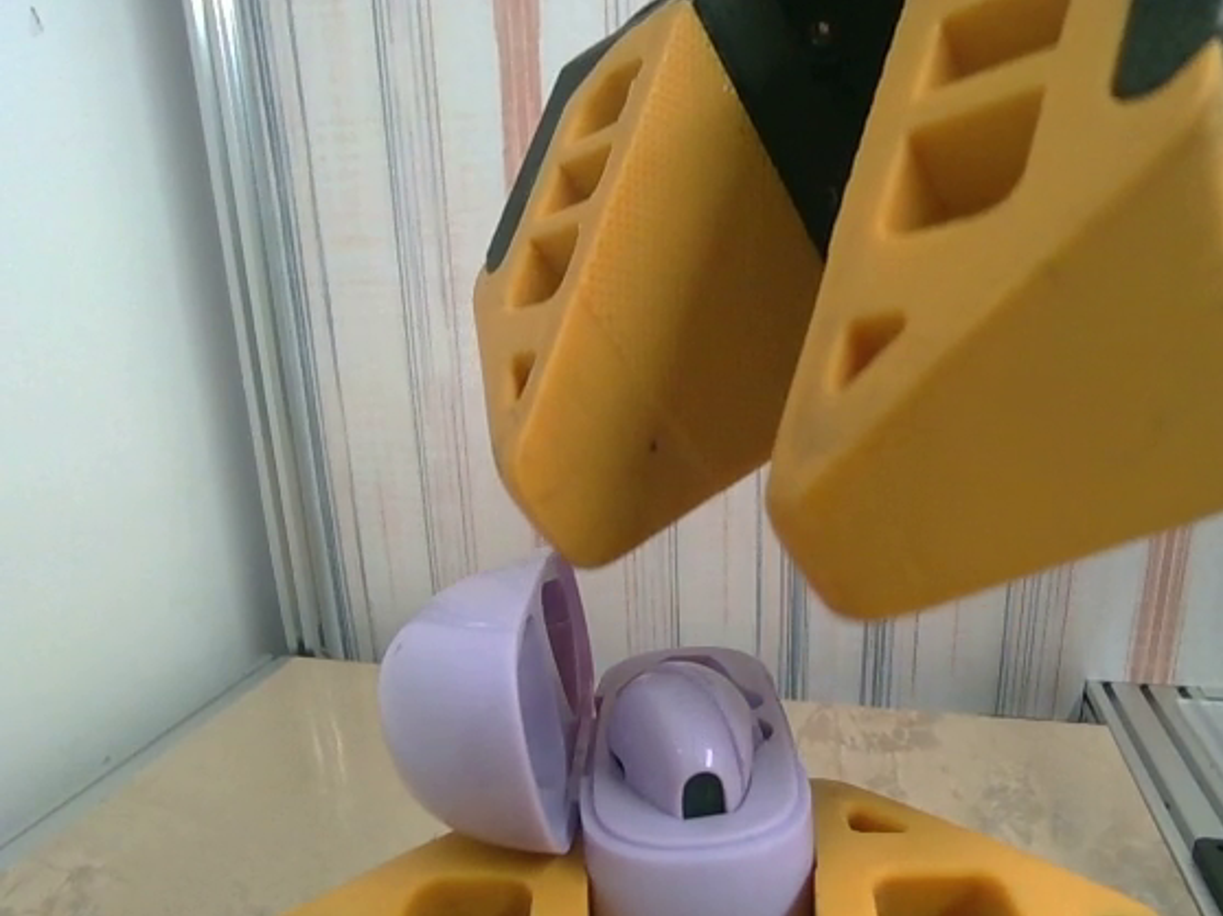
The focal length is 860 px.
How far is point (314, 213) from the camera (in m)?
0.744
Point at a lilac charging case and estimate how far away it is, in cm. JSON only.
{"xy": [684, 785], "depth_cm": 7.1}
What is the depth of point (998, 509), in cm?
6.2
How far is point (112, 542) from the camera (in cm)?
70.5
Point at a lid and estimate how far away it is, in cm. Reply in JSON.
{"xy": [489, 671], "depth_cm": 6.9}
